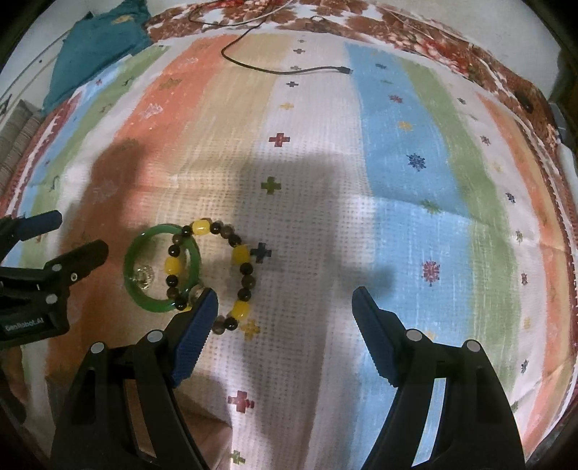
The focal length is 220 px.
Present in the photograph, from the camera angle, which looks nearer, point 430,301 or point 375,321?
point 375,321

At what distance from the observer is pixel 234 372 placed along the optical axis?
0.134 m

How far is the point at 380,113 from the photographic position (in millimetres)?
223

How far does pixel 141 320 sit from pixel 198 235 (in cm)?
8.8

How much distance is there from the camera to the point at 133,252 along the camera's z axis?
162 mm

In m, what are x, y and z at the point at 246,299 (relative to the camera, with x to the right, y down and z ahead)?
(-0.030, 0.044, 0.151)

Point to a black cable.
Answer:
(289,73)

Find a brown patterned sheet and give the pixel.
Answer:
(434, 36)

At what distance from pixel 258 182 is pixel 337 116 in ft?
0.401

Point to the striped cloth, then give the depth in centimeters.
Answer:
[397, 152], 20.0 centimeters

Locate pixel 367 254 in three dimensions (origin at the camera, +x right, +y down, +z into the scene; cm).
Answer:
(6.0, 1.3, 16.1)

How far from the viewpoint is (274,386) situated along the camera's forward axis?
130mm

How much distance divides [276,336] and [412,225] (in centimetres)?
14.0

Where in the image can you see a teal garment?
(98, 43)

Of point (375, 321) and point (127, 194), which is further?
point (127, 194)

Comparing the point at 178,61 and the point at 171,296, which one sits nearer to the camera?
the point at 171,296

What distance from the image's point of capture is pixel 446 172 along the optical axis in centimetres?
19.4

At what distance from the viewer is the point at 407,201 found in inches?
6.95

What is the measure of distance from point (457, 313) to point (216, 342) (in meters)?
0.201

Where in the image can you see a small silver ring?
(145, 277)

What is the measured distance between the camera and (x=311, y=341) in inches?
5.59

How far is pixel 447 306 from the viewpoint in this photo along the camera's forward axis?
14.8 centimetres
